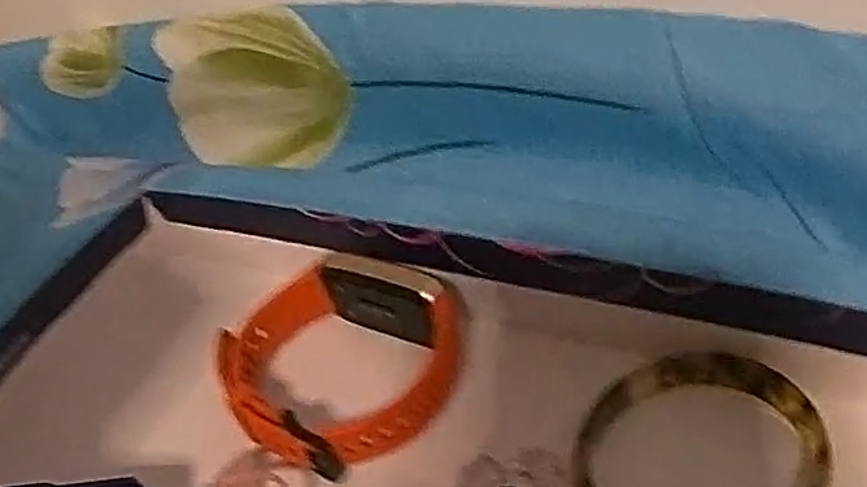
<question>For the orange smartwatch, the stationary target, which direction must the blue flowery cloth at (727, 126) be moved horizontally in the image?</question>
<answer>left</answer>
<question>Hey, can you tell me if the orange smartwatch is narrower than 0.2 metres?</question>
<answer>yes</answer>
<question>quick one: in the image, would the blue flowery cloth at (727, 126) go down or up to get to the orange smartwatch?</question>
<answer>down</answer>
